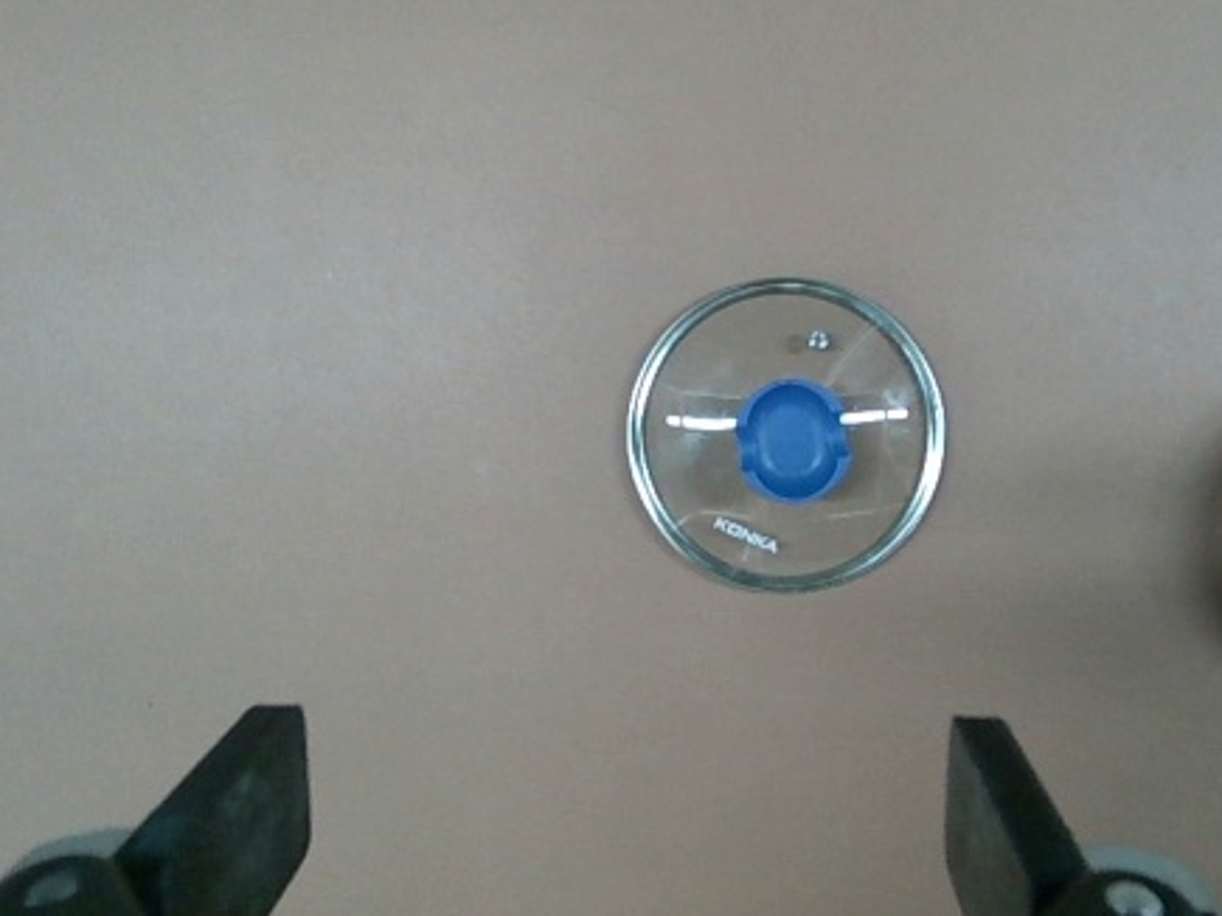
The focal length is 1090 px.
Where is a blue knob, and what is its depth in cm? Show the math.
Position in the image: (790, 422)
Edge pixels: (793, 380), (793, 501)
Apparent size = 501 − 380 = 121 px
True size ≈ 6.1 cm
Distance from the camera = focal length × true size ÷ apparent size = 1090 × 6.1 ÷ 121 = 55.0 cm
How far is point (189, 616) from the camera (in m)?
0.604
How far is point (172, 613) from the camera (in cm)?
60.4
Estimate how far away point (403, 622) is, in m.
0.604
